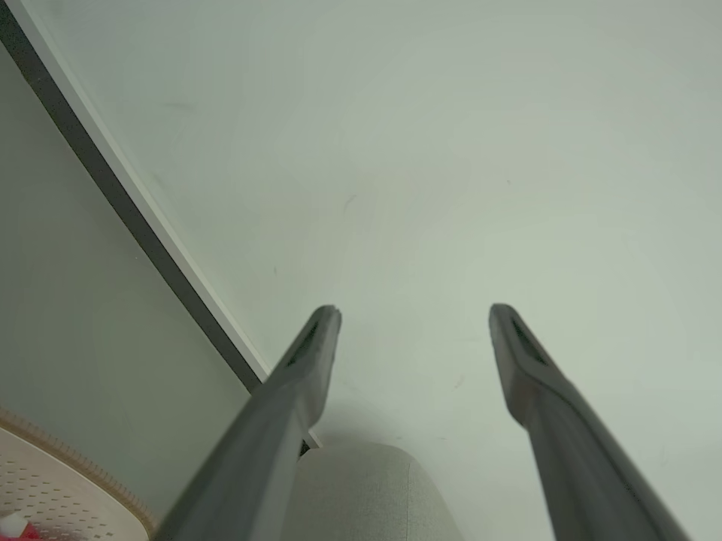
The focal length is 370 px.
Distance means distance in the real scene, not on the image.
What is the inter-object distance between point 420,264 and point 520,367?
0.55 metres

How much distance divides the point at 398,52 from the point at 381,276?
335 mm

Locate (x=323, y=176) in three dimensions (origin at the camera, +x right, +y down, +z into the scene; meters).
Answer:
(-0.055, -0.142, 0.576)

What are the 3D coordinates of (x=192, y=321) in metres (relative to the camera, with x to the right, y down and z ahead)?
(-0.317, 0.099, 0.733)

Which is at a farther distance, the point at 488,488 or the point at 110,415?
the point at 488,488

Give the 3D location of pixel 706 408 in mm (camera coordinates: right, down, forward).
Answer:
(739, 296, 674)

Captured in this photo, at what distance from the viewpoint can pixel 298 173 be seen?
0.58 m

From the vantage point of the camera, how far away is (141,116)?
574 mm

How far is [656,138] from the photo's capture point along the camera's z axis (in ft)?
1.56

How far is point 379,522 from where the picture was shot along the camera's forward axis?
554 millimetres

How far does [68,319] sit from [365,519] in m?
0.52

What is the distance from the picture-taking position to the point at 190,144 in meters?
0.58

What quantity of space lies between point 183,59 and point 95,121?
16.9 centimetres

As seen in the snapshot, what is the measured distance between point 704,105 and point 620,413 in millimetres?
607

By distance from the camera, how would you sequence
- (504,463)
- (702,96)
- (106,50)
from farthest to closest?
(504,463)
(106,50)
(702,96)

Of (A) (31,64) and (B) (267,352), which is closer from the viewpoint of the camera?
(A) (31,64)

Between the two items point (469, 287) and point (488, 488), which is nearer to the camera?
point (469, 287)

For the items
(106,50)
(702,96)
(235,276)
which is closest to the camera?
(702,96)

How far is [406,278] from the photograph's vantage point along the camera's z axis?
25.05 inches

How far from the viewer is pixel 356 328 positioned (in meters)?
0.70

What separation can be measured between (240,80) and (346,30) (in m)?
0.16

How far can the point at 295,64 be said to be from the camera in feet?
1.67

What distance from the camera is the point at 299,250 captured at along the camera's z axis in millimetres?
640
